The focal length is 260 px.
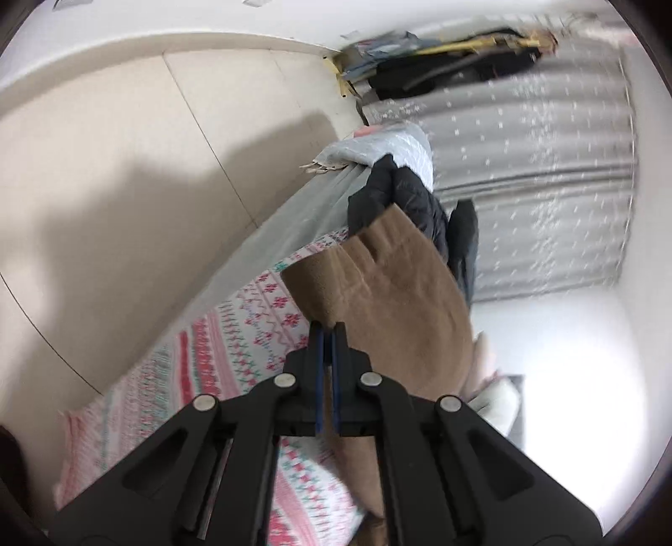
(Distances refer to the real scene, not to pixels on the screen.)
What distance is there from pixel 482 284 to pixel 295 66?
253.1cm

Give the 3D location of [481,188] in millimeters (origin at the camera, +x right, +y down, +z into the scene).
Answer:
(1216, -605, 1724)

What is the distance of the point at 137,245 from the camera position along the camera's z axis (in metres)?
0.398

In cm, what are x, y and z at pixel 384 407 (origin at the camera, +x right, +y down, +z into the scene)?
(1.6, 4.1, 6.6)

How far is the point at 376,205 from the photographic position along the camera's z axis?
0.778 ft

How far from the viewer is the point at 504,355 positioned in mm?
1985

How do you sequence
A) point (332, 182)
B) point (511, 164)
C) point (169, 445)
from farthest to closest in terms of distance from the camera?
point (511, 164)
point (332, 182)
point (169, 445)

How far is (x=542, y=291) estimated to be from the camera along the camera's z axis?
2.129 m

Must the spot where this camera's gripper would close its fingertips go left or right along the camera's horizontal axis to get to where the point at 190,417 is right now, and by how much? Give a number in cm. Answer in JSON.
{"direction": "left", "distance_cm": 3.9}

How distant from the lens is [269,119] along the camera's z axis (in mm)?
778

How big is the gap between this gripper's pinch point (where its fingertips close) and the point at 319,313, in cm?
1.1

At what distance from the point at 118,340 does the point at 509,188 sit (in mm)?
2351

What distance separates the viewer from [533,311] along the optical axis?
213.5cm

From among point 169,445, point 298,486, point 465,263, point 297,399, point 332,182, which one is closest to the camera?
point 169,445

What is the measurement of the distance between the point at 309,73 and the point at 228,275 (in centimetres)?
123.1

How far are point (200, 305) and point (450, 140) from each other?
1.889m

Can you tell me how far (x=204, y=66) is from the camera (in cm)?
53.2

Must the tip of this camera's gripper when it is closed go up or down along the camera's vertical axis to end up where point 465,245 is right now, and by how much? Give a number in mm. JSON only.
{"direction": "up", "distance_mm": 59}

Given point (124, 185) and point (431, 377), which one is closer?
point (431, 377)

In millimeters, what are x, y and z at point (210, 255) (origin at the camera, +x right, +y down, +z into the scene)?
(-272, -23, 555)

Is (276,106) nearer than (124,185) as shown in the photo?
No

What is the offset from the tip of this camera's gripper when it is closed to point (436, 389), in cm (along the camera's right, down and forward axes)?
(8.1, 5.7, 3.4)

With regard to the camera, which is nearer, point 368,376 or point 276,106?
point 368,376

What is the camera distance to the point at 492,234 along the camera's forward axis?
6.427ft

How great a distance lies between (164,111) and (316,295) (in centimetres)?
62.6

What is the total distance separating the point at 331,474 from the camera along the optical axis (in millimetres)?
135

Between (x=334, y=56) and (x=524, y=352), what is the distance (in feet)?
9.792
